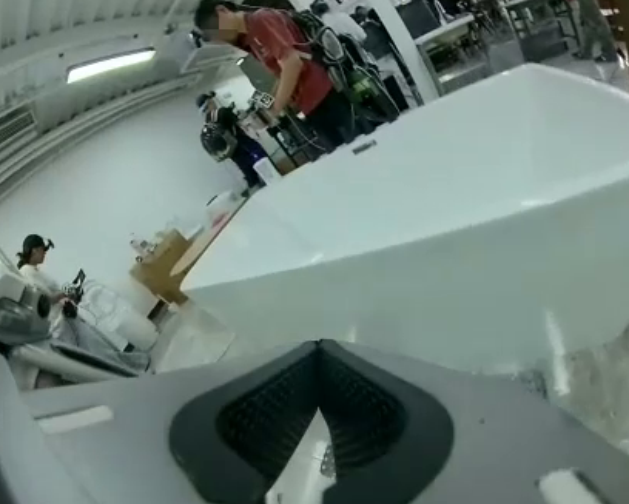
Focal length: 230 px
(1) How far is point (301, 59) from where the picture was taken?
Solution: 82.5 cm.
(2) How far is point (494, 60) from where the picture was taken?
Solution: 185.9 cm.
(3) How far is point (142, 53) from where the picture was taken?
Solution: 185.2 cm.
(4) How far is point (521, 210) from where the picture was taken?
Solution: 23.6 cm.
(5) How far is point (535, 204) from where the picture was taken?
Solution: 22.4 cm.
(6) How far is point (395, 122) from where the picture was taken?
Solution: 79.9 cm.
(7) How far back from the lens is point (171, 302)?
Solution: 233.6 cm.
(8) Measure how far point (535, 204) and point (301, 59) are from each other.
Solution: 105.3 cm.
